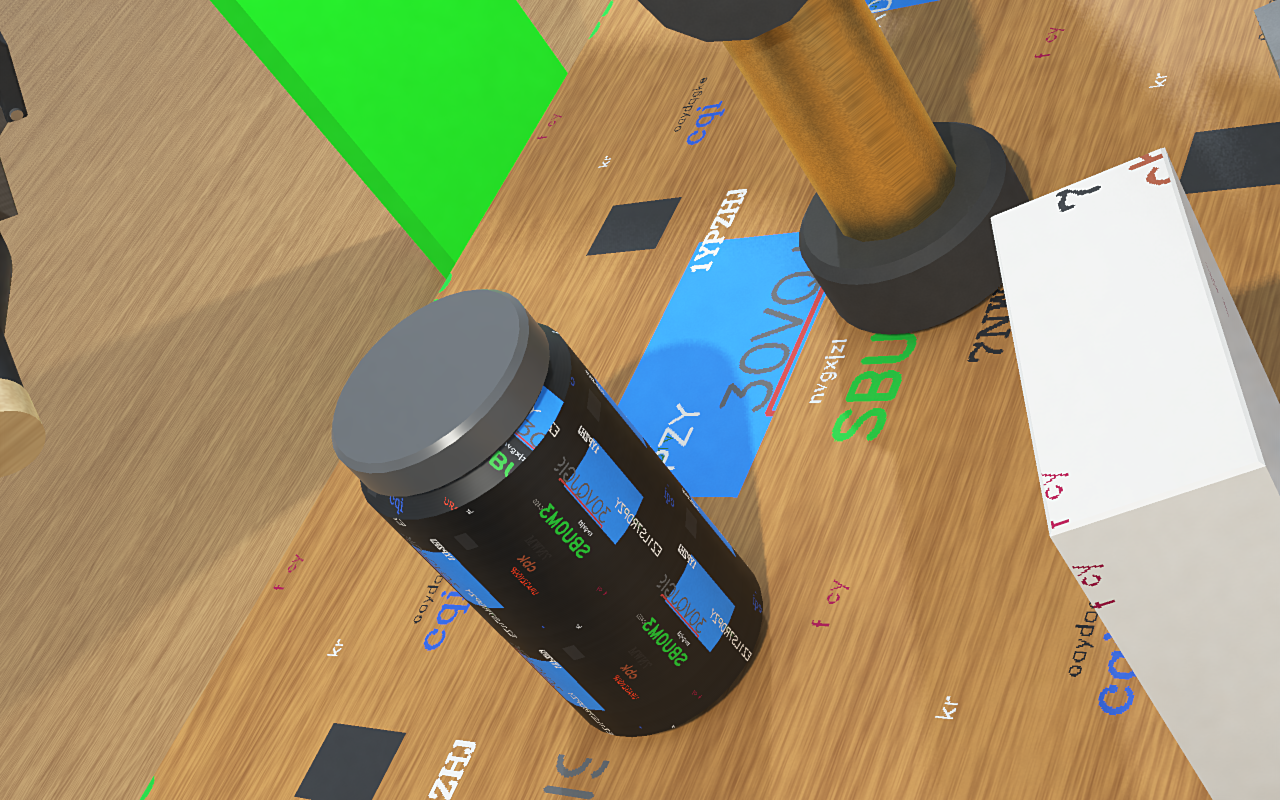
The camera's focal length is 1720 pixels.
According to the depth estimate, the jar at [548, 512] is 0.49 m from the camera.
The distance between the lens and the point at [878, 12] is 0.78 m.
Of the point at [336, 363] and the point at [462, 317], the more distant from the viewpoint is the point at [336, 363].
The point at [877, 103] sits 0.58 m from the camera.
